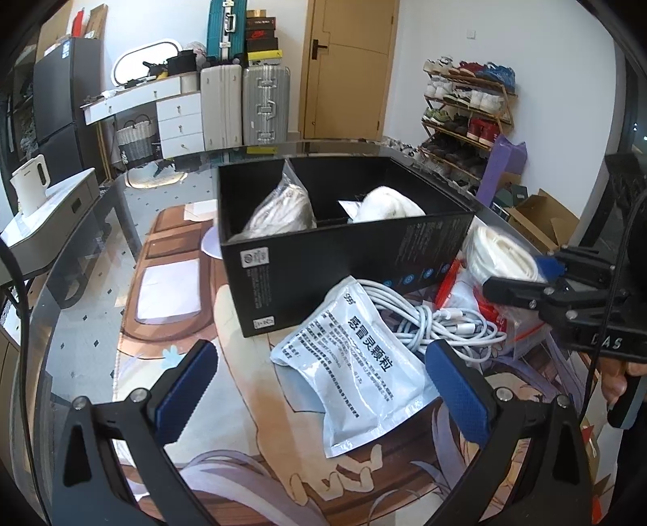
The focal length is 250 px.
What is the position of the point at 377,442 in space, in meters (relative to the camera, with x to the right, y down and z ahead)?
(0.029, 0.092, 0.107)

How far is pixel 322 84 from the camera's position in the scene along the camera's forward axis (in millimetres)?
1860

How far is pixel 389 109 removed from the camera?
215.3 cm

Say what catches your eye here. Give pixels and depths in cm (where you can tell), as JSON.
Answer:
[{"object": "bagged rope", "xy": [282, 211]}, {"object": "black divided box", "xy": [323, 263], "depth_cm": 13.2}, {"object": "white soft roll", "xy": [387, 206], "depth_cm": 15.2}, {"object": "red packet", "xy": [449, 278], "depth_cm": 18.7}, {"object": "white medicine pouch", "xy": [359, 364], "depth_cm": 11.7}, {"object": "shoe rack", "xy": [464, 113], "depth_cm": 127.6}]

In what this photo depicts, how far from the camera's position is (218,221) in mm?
116

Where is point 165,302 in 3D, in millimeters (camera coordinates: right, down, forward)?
(-120, 25, 162)

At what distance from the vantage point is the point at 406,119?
198.8cm

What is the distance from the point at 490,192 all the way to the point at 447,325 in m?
1.412

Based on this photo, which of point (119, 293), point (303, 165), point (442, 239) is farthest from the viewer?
point (119, 293)

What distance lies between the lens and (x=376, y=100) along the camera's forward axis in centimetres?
210.9

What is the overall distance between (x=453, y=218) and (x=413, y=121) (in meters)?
2.348

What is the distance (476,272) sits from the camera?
148 mm

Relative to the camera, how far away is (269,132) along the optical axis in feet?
5.292

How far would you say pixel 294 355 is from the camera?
0.408 feet

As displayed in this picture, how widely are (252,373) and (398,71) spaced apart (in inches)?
108.84

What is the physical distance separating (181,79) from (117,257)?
131.1 centimetres

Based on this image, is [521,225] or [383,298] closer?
[383,298]

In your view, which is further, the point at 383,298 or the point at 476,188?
the point at 476,188
